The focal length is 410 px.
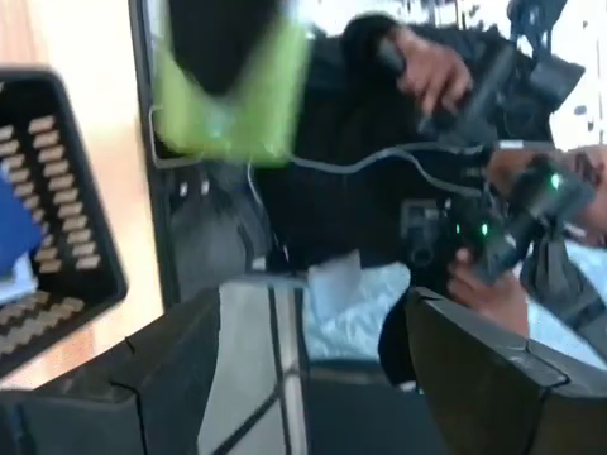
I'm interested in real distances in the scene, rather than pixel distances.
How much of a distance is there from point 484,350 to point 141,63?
0.30 metres

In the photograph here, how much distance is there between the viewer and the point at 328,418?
7.473 ft

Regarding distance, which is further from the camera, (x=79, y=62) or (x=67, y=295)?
(x=79, y=62)

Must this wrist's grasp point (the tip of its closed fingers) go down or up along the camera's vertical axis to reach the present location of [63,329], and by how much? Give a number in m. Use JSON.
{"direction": "down", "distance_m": 0.024}

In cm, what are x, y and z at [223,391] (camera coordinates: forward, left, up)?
(174.6, 35.0, -71.0)

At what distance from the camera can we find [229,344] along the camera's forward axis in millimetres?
1799

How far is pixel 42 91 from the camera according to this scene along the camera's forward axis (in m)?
0.17

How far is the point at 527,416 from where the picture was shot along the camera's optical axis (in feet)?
0.21

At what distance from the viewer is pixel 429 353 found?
0.305 feet

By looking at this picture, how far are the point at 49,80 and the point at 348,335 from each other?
2084 mm

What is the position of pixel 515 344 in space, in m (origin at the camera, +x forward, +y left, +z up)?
(0.074, -0.037, -0.021)

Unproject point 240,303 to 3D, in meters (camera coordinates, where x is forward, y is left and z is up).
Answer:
(1.898, 0.295, -0.357)

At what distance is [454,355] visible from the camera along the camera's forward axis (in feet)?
0.27

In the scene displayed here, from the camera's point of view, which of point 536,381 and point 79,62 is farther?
point 79,62

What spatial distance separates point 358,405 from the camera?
7.164ft

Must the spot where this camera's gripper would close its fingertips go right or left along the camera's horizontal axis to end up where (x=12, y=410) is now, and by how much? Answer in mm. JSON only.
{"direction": "left", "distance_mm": 28}

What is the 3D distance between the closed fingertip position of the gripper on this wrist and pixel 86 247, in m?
0.14

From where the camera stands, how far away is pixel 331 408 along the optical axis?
7.415 ft

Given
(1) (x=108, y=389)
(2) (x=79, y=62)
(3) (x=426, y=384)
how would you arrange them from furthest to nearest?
(2) (x=79, y=62)
(3) (x=426, y=384)
(1) (x=108, y=389)

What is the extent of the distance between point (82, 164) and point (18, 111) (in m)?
0.04

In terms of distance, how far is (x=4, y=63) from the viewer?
203 mm

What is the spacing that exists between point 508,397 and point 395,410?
2.25 m

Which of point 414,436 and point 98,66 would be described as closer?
point 98,66

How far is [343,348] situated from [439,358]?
7.093 ft

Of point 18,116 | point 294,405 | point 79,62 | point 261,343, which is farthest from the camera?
point 294,405

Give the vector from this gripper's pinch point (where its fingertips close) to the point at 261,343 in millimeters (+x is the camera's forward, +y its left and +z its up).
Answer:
(1944, 220, -564)

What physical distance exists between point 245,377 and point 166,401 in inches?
78.44
